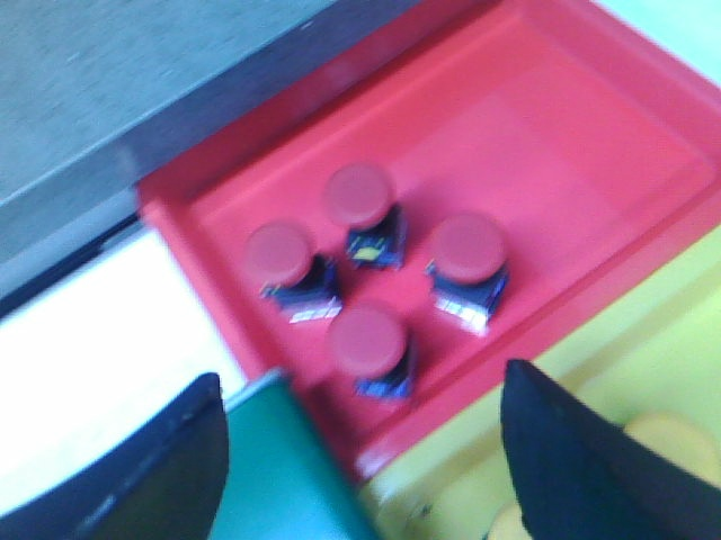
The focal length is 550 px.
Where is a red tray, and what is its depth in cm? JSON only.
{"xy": [534, 115], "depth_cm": 37.9}
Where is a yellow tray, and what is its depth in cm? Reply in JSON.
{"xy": [647, 354], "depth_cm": 30.5}
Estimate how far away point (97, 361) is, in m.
0.367
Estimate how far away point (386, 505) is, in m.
0.273
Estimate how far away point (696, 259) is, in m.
0.292
